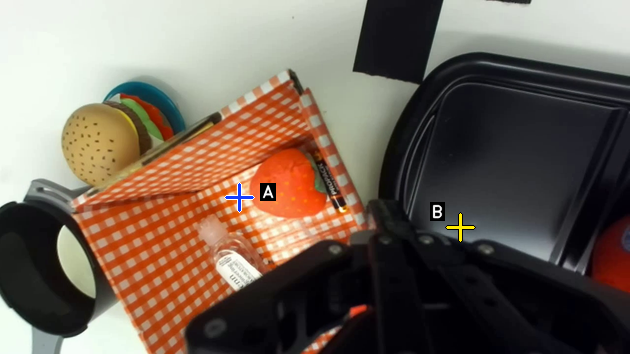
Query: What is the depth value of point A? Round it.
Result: approximately 12 inches
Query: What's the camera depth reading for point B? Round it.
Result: approximately 10 inches
